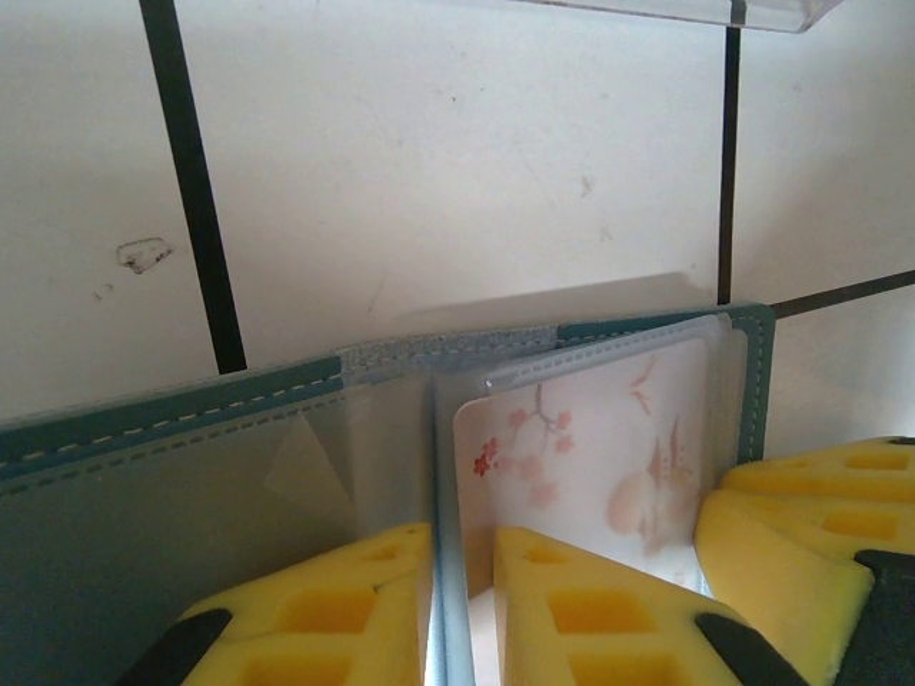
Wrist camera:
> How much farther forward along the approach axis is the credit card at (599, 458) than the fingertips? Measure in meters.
0.014 meters
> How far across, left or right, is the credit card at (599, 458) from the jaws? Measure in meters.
right by 0.025 meters
